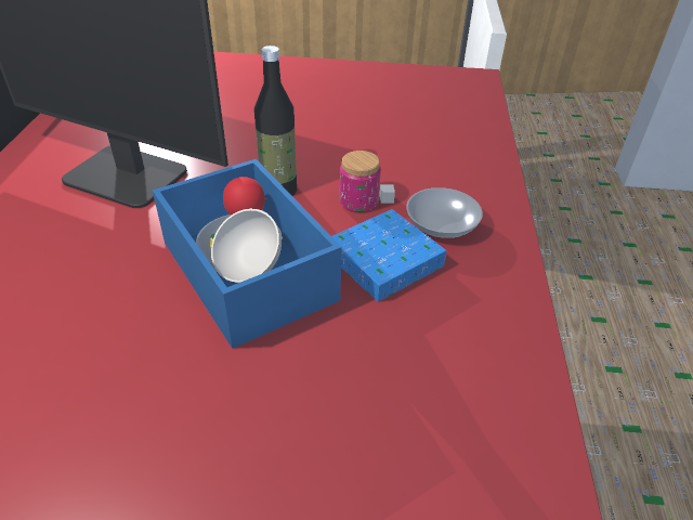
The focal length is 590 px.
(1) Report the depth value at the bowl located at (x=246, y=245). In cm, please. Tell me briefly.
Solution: 98.5 cm from the camera.
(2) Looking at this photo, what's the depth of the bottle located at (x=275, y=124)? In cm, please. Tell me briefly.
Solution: About 110.1 cm.
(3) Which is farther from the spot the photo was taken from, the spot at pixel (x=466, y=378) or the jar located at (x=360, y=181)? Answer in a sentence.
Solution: The jar located at (x=360, y=181) is deeper.
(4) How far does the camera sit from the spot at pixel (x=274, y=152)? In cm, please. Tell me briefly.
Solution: Around 114.0 cm.
